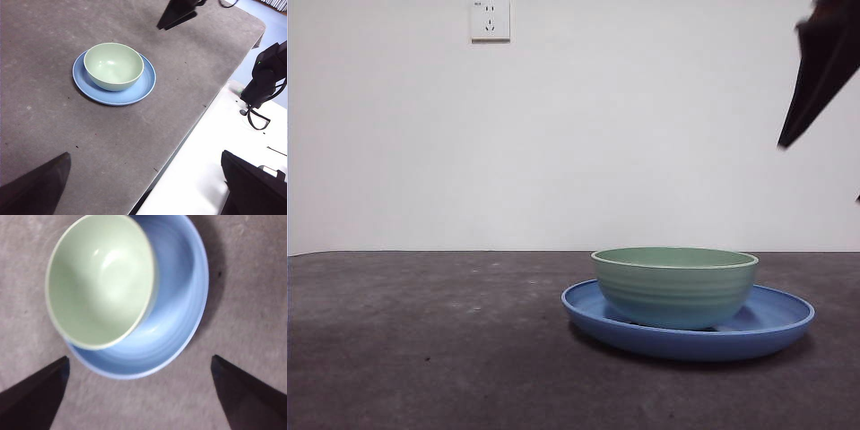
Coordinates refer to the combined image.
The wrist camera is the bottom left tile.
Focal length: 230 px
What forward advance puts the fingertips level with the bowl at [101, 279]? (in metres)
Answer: About 0.179 m
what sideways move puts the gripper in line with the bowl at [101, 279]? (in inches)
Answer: 2.0 in to the left
